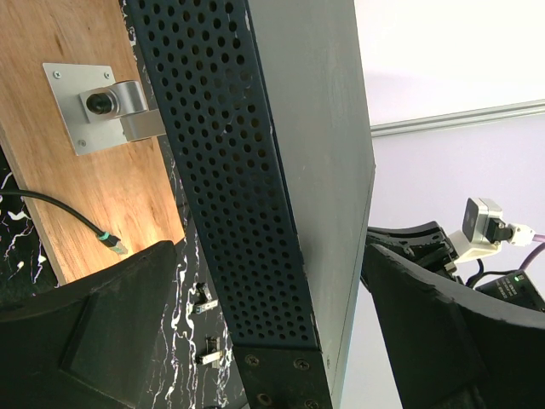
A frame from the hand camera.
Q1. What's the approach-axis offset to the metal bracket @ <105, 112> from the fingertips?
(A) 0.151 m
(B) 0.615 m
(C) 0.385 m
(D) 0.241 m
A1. D

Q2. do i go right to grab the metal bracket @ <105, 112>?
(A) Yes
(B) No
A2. B

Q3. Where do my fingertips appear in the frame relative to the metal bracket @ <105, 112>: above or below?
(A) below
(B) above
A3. A

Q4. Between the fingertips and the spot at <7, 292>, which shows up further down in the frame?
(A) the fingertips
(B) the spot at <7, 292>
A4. B

